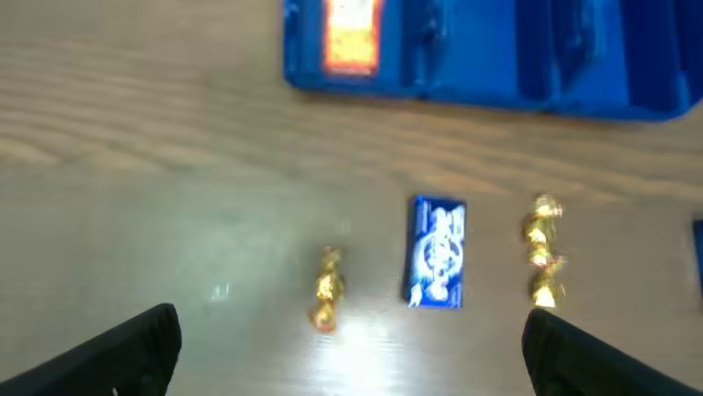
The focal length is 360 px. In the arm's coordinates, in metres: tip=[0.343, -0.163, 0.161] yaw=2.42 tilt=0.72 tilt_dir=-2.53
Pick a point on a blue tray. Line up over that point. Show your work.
Blue tray: pixel (584, 58)
Spot straight below the gripper: (311, 298)
Offset right in the picture ~ 0.165 m
Offset up in the picture ~ 0.158 m
Picture right, in the arm's axes = (cos(yaw), sin(yaw)) = (cos(2.42), sin(2.42)) = (-0.751, 0.661)
Picture up, in the arm's axes = (-sin(yaw), cos(yaw)) = (-0.661, -0.751)
Move = offset right * picture right + offset up * picture up = 0.165 * (-0.751, 0.661) + 0.158 * (-0.661, -0.751) = (-0.228, -0.010) m
Target = tip + move = (0.343, -0.163) + (-0.228, -0.010) = (0.115, -0.173) m
Distance to move = sqrt((-0.228)**2 + (-0.010)**2) = 0.228 m
Lined up before the move (within 0.02 m)? 0.228 >= 0.02, so no
